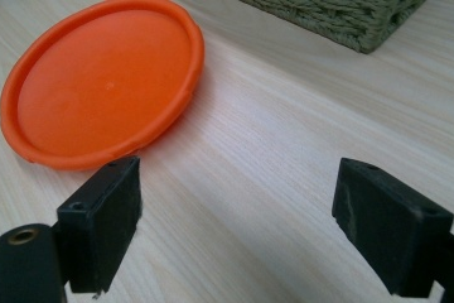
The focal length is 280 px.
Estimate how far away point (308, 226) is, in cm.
13.5
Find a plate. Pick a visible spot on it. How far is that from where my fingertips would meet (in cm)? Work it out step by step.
Where the fingertips would meet: pixel (231, 167), depth: about 11.2 cm
Plate: pixel (100, 81), depth: about 20.5 cm
Forward = object depth - fingertip depth = 20.5 - 11.2 = 9.3 cm
Right of the fingertips: about -9.1 cm
Down from the fingertips: about -5.9 cm
Distance = sqrt(forward^2 + right^2 + down^2) = sqrt(9.3^2 + (-9.1)^2 + (-5.9)^2) = 14.3 cm
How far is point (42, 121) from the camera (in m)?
0.189
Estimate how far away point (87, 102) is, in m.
0.196
